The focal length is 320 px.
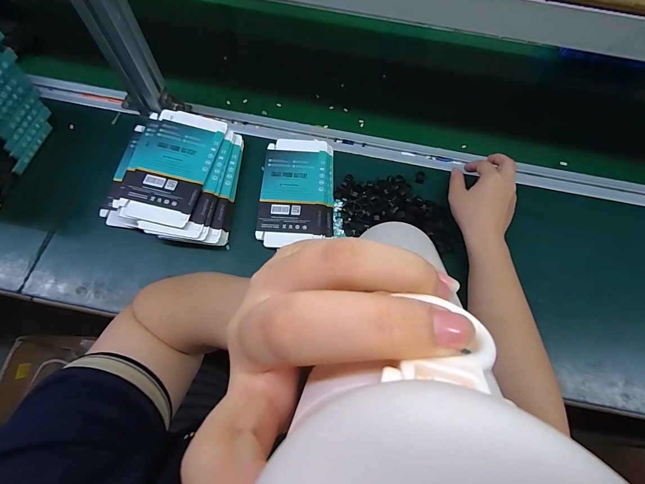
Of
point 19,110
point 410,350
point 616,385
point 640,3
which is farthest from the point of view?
point 19,110

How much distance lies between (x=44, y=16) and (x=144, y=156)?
1.394 feet

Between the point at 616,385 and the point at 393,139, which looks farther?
the point at 393,139

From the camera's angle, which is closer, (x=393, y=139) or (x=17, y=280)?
(x=17, y=280)

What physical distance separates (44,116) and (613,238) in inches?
32.79

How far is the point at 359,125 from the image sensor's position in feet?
1.697

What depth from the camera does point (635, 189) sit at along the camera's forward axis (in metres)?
0.511

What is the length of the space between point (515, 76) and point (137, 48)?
70.0 centimetres

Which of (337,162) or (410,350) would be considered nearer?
(410,350)

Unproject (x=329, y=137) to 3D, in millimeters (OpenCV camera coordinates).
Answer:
(11, -166, 504)

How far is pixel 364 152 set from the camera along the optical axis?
0.501 metres

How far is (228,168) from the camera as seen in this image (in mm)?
443

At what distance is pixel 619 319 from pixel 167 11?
0.876 m

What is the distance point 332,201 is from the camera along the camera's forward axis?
0.456 m

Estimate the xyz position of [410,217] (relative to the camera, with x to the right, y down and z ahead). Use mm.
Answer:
(122, -34, 436)

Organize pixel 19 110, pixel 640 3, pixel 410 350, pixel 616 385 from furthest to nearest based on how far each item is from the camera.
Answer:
pixel 19 110
pixel 616 385
pixel 640 3
pixel 410 350

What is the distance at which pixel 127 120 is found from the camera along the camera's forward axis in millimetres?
491

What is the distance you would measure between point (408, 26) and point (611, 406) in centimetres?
66.9

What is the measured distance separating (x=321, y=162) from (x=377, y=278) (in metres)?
0.388

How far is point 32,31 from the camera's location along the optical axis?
0.559 metres

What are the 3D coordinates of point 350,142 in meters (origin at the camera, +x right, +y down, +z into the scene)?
(0.045, -0.159, 0.508)

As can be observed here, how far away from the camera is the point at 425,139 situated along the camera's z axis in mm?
519

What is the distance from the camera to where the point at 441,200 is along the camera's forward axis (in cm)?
45.9
